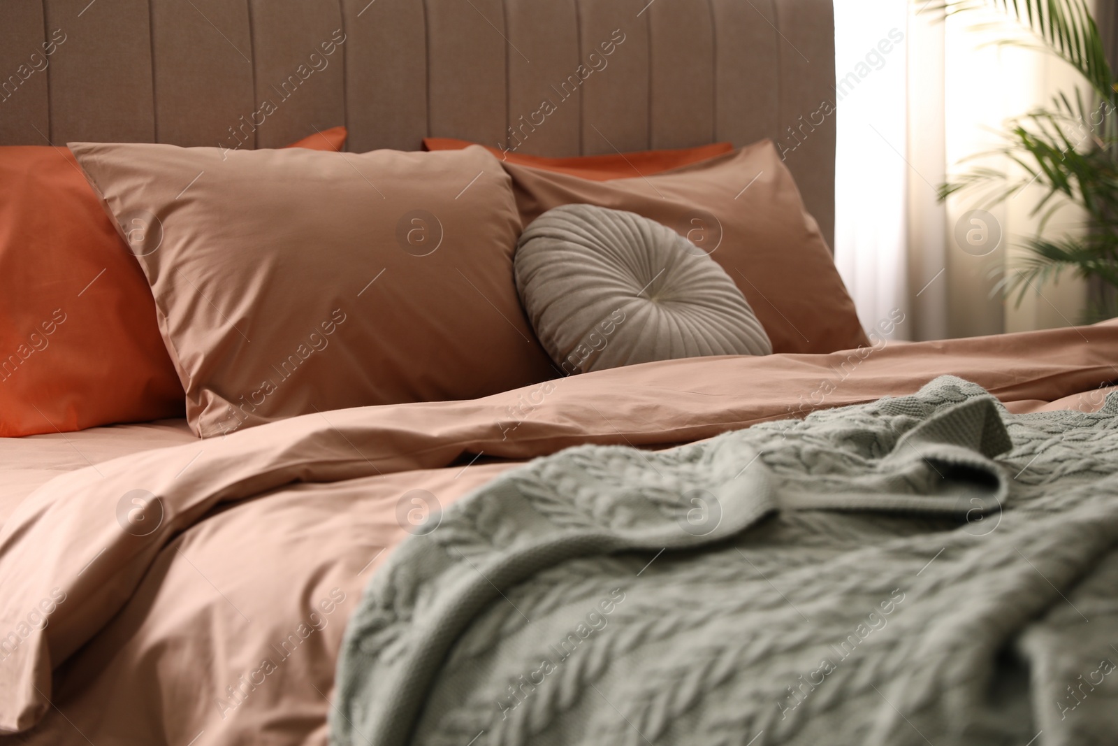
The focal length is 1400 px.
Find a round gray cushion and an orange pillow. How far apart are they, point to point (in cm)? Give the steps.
Round gray cushion: pixel (626, 292), depth ~ 211.7 cm
Orange pillow: pixel (597, 162), depth ~ 262.6 cm
Offset in the image plane ~ 27.5 cm
Depth offset = 262.6 - 211.7 = 50.9 cm
Straight-line distance = sqrt(offset in the image plane**2 + depth offset**2) = sqrt(27.5**2 + 50.9**2) = 57.9 cm
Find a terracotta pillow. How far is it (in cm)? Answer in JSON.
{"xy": [322, 274], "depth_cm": 191.7}
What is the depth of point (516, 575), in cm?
126.1
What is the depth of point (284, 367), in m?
1.89
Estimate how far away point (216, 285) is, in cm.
189.6
